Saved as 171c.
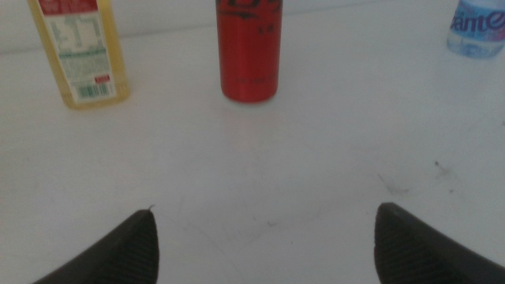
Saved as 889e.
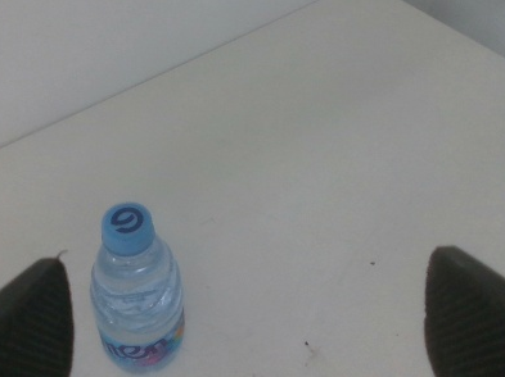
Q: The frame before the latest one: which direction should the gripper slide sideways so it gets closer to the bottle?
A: left
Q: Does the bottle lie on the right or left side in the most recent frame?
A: left
